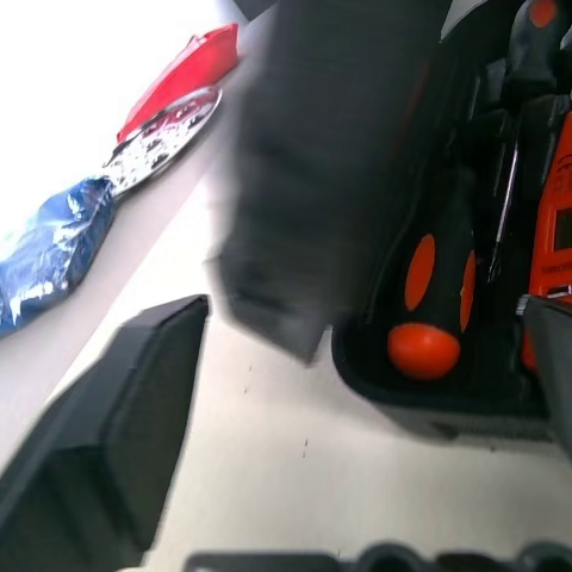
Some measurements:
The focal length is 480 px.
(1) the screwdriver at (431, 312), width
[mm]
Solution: About 19 mm, judging by the image.
